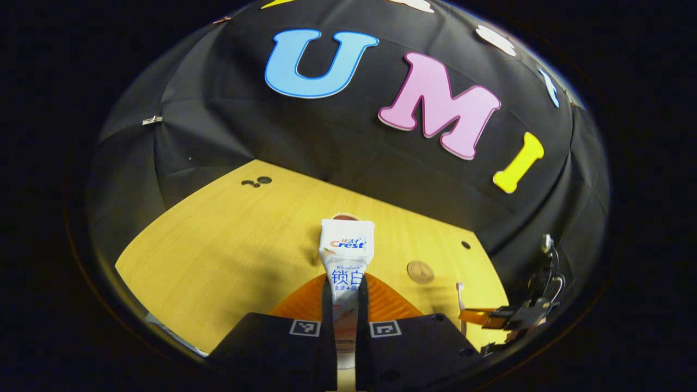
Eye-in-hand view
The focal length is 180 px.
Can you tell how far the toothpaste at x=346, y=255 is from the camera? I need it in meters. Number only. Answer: 0.133
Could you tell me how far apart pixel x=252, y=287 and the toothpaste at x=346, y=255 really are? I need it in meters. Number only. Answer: 0.249
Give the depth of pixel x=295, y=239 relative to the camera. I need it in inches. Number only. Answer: 15.6
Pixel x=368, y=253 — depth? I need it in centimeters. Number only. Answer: 13.5
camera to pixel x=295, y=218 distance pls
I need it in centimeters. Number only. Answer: 46.0
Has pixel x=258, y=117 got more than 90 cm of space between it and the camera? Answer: no
